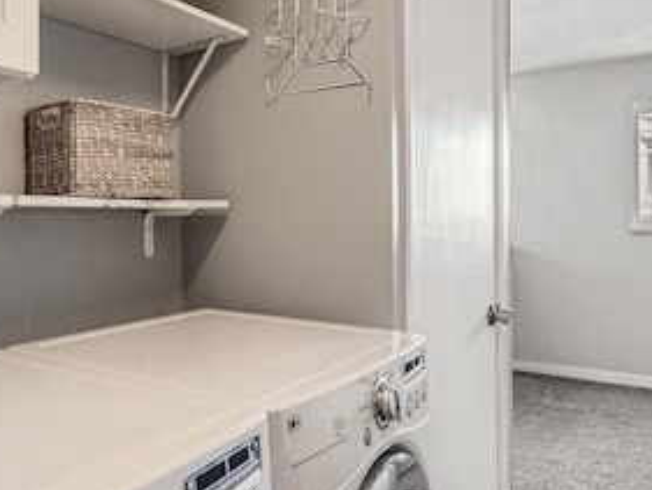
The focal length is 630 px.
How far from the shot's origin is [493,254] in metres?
2.33

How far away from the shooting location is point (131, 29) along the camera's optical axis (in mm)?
1632

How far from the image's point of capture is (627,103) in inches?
195

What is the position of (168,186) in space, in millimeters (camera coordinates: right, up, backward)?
(-430, 158, -1649)

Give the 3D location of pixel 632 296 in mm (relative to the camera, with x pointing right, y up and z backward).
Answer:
(2153, -345, -5033)

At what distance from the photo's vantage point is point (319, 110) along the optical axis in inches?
66.3

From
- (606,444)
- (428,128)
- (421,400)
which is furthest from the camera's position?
(606,444)

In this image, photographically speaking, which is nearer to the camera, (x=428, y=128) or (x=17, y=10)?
(x=17, y=10)

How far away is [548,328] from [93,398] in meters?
4.85

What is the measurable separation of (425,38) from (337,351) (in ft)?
3.00

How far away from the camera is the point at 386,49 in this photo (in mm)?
1585

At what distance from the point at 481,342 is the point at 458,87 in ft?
2.76

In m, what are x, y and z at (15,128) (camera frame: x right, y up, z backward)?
(-0.75, 0.28, -1.41)

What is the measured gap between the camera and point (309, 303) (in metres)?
1.73

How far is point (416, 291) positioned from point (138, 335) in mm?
710

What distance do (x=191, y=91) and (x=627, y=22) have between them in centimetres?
313

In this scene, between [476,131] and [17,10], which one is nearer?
[17,10]

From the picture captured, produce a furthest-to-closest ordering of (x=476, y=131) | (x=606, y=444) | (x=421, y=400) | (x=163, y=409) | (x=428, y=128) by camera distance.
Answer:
(x=606, y=444) > (x=476, y=131) > (x=428, y=128) > (x=421, y=400) > (x=163, y=409)

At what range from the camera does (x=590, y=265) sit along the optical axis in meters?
5.18

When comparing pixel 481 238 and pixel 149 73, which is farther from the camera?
pixel 481 238

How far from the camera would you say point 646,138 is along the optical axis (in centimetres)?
492

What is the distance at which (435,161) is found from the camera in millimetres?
1817

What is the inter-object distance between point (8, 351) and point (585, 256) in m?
4.71
